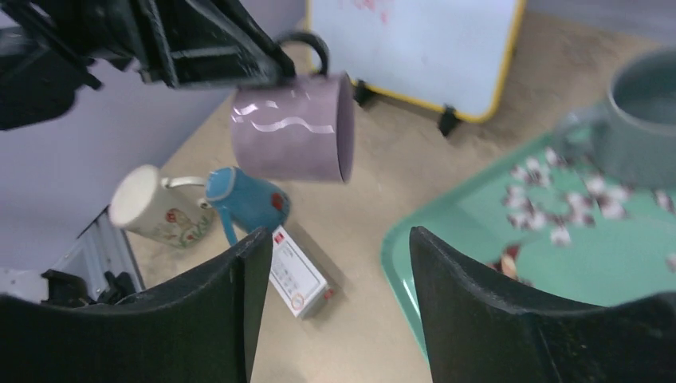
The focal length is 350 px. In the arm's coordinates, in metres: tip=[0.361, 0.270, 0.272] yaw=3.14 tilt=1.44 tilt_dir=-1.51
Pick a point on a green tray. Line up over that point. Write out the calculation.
Green tray: pixel (573, 231)
Where the gripper would land: (450, 327)
Gap right in the image ≈ 0.132 m
Gap up in the image ≈ 0.077 m
Image right, in the arm's axes = (cos(yaw), sin(yaw)) = (cos(3.14), sin(3.14)) = (-1.000, 0.002)
Image up, in the arm's axes = (-sin(yaw), cos(yaw)) = (-0.002, -1.000)
Move = gap right * image right + gap up * image up = 0.132 * (-1.000, 0.002) + 0.077 * (-0.002, -1.000) = (-0.132, -0.077) m
Goal = tip + move = (0.361, 0.270) + (-0.132, -0.077) = (0.229, 0.193) m
Distance to move = sqrt((-0.132)^2 + (-0.077)^2) = 0.153 m
Lined up already (within 0.02 m)? 0.153 >= 0.02, so no
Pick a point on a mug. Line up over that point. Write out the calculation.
Mug: pixel (620, 131)
Where the gripper would land: (450, 327)
Gap right in the image ≈ 0.177 m
Gap up in the image ≈ 0.131 m
Image right, in the arm's axes = (cos(yaw), sin(yaw)) = (cos(3.14), sin(3.14)) = (-1.000, 0.002)
Image up, in the arm's axes = (-sin(yaw), cos(yaw)) = (-0.002, -1.000)
Move = gap right * image right + gap up * image up = 0.177 * (-1.000, 0.002) + 0.131 * (-0.002, -1.000) = (-0.177, -0.131) m
Goal = tip + move = (0.361, 0.270) + (-0.177, -0.131) = (0.184, 0.139) m
Distance to move = sqrt((-0.177)^2 + (-0.131)^2) = 0.220 m
Lined up already (within 0.02 m)? 0.220 >= 0.02, so no
